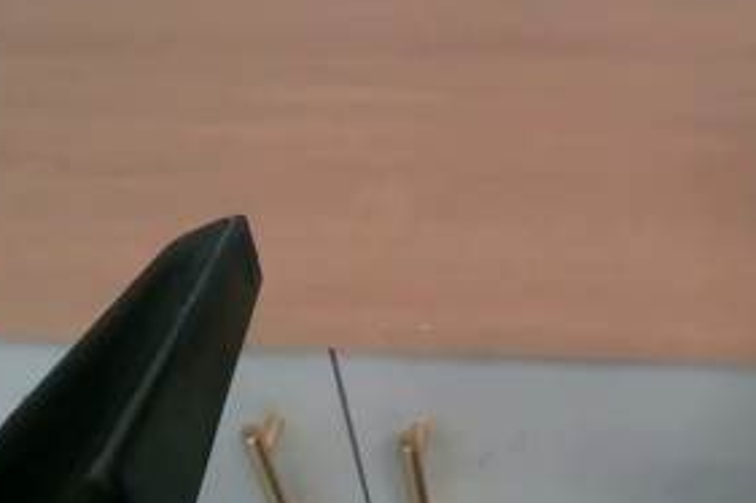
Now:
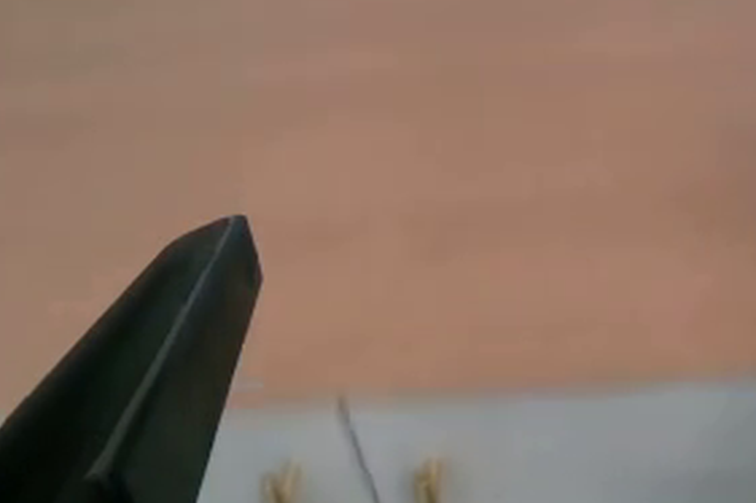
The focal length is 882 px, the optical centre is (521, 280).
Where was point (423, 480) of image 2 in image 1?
[409, 443]
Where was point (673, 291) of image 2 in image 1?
[682, 275]
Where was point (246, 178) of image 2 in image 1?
[257, 119]
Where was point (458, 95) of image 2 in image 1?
[481, 57]
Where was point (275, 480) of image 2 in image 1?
[258, 431]
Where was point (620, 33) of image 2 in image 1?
[650, 11]
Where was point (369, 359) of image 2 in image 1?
[366, 312]
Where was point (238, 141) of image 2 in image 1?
[252, 80]
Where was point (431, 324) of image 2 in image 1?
[433, 283]
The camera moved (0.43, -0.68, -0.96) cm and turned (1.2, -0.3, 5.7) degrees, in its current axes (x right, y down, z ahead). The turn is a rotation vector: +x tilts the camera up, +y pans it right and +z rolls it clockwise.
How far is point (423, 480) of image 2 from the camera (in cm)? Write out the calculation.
In image 1: (409, 443)
Lens distortion: small
Corrected for the turn = (409, 443) rotated by (-1.2, 0.3, -5.7) degrees = (431, 472)
Disparity in x = 431 - 423 = 8 px, too small to triangulate
Depth by eye ≈ 47.1 cm
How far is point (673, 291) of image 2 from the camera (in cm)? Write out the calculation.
In image 1: (682, 275)
Lens distortion: small
Corrected for the turn = (682, 275) rotated by (-1.2, 0.3, -5.7) degrees = (686, 277)
Disparity in y = 277 - 291 = -14 px
Pixels from centre = 277 - 280 = -3 px
Depth = (focal length * move down - pixels from centre * move ahead) / disparity = (882 * (-0.68) - (-3) * (-0.96)) / (-14) = (-599.76 - 2.88) / (-14) = -602.64 / (-14) = 43.0 cm
